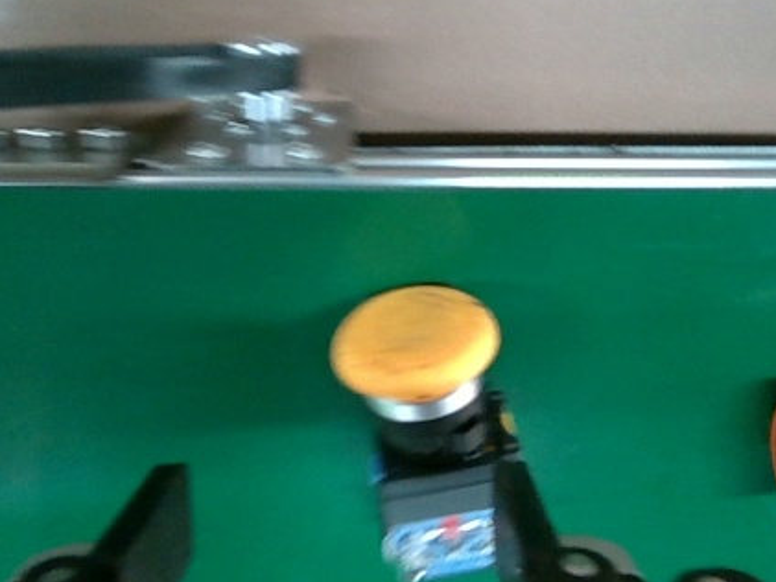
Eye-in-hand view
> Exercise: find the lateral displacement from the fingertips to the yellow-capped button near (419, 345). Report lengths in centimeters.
Right by 2 centimeters
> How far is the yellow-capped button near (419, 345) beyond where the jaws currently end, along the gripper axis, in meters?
0.02 meters
